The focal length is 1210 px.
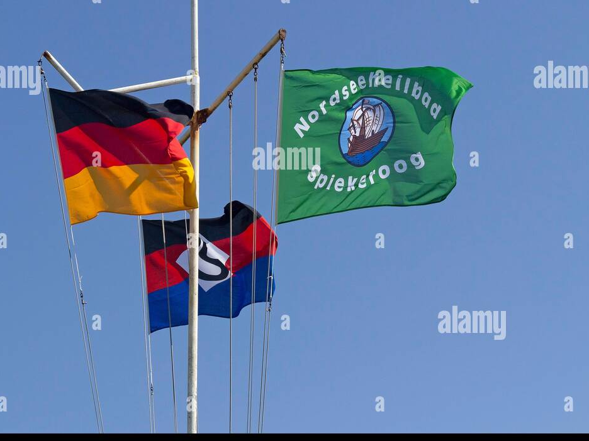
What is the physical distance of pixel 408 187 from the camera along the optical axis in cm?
2818

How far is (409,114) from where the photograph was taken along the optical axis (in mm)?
28792

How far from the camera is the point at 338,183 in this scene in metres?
27.7

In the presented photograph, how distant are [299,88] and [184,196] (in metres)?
3.65

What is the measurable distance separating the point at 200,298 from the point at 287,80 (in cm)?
697

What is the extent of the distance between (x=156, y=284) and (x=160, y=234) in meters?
1.34

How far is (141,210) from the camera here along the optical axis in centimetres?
2723

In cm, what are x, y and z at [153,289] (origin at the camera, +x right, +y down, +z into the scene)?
(-367, 181, 3150)

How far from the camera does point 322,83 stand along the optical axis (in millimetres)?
28182

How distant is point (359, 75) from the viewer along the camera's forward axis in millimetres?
28588

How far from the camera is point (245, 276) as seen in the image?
3182 centimetres

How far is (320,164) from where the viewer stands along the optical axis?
27700 mm

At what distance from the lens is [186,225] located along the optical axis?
1230 inches

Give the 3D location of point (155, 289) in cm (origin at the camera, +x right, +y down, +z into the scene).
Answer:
(-363, 179, 3149)

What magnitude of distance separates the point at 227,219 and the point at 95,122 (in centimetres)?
604

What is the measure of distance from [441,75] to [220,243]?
24.8 feet

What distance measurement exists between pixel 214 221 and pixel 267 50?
6268 millimetres

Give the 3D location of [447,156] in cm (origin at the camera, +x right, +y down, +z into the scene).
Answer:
(363, -153, 2859)
